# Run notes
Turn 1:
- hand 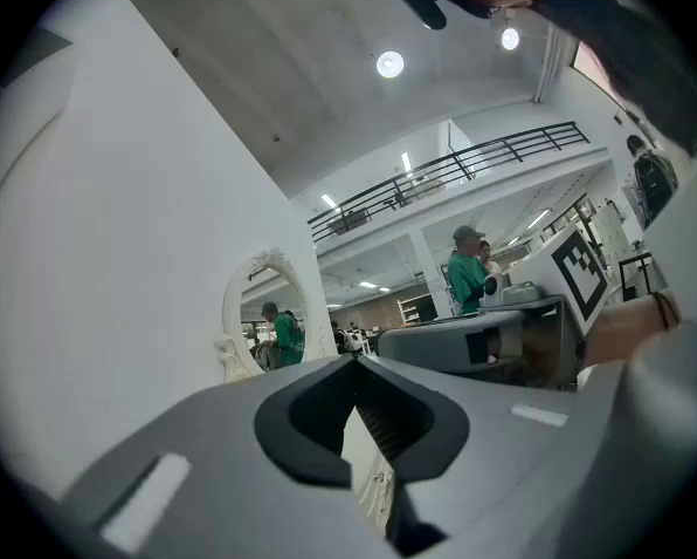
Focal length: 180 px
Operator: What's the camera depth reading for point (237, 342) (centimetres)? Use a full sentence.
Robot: The photo places point (237, 342) at a depth of 58 cm.
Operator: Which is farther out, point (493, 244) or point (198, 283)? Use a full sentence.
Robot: Depth comparison of point (493, 244) and point (198, 283): the farther is point (493, 244).
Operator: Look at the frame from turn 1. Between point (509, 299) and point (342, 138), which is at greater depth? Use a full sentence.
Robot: For point (509, 299) versus point (342, 138), the deeper object is point (342, 138).
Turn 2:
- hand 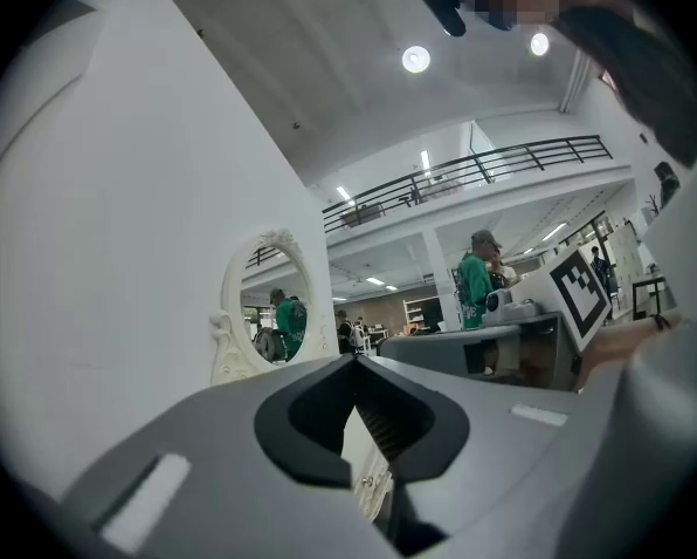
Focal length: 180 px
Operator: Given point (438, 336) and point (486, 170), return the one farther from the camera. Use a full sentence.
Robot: Of point (438, 336) and point (486, 170), the more remote from the camera is point (486, 170).
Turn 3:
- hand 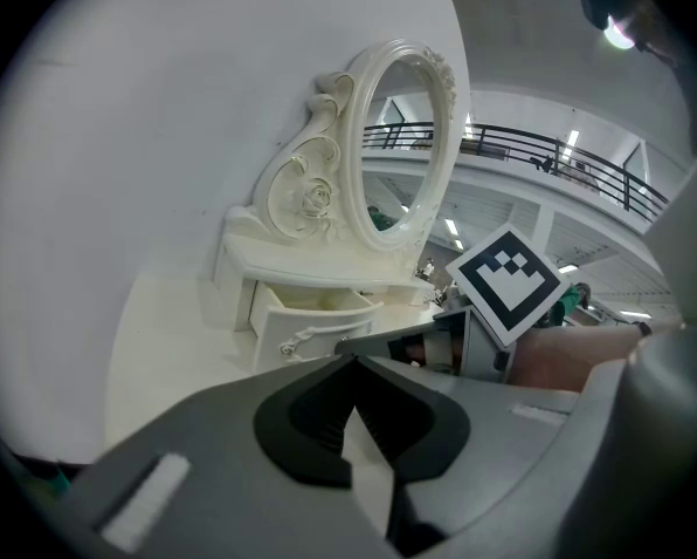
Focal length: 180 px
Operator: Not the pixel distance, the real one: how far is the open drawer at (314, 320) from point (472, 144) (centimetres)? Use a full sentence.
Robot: distance from the open drawer at (314, 320) to point (472, 144) is roughly 406 cm
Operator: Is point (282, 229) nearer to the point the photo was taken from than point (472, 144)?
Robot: yep
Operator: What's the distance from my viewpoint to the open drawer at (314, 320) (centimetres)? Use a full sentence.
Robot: From the lens, the open drawer at (314, 320) is about 16 cm away.
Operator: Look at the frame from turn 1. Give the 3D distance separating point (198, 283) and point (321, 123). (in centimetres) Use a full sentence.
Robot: Measured in 3D, the distance from point (198, 283) to point (321, 123) is 485 cm.
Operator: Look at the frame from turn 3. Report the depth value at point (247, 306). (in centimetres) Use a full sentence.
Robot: Relative to the camera, point (247, 306) sits at a depth of 18 cm.
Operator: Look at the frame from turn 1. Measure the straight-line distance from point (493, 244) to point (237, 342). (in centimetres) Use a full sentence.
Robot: A string stretched from point (493, 244) to point (237, 342) would measure 618 cm.
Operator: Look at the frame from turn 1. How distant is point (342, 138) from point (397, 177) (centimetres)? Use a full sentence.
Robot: In the real scene, point (397, 177) and point (342, 138) are separated by 186 cm, point to point.
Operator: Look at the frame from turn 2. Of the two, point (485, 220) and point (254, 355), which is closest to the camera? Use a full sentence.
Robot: Of point (485, 220) and point (254, 355), the camera is closer to point (254, 355).
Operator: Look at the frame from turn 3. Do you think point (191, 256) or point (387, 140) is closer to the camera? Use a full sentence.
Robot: Of point (191, 256) and point (387, 140), the one in front from the camera's view is point (191, 256).
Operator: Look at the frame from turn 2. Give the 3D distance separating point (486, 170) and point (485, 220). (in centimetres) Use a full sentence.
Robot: The distance of point (486, 170) from point (485, 220) is about 112 cm.
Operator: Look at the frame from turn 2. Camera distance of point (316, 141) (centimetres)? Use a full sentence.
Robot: The estimated depth of point (316, 141) from the camera is 391 cm.
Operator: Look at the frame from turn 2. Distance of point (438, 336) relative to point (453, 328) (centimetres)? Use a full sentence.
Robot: Taking depth into account, point (453, 328) and point (438, 336) are 288 cm apart.
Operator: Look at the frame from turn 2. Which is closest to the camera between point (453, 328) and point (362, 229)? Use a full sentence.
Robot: Depth-wise, of point (453, 328) and point (362, 229), the nearer is point (453, 328).
